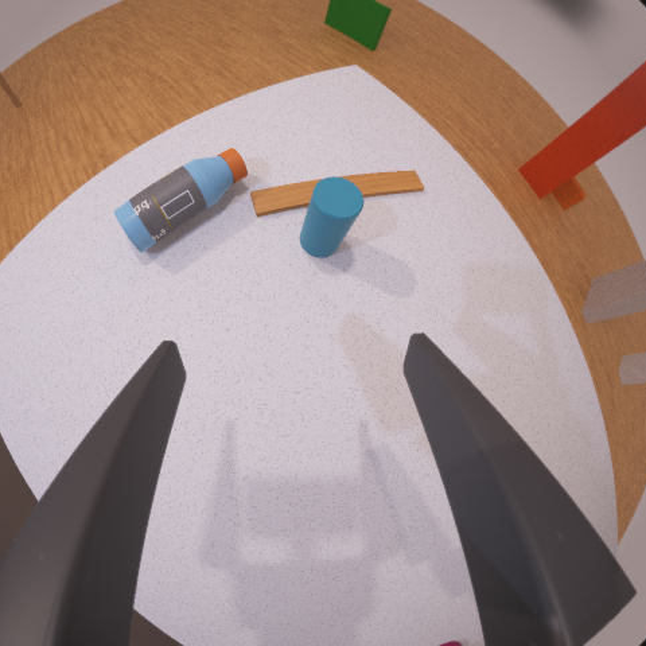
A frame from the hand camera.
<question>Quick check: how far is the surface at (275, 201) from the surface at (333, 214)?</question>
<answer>3 inches</answer>
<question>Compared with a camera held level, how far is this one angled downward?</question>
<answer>75°</answer>
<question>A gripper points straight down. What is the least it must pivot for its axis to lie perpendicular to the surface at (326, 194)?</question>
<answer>0°</answer>
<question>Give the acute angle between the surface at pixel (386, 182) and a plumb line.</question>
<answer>90°</answer>
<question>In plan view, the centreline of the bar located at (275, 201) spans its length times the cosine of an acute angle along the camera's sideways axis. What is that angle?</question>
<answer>18°</answer>
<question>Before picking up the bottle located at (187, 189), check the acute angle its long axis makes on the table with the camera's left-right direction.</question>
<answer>39°</answer>
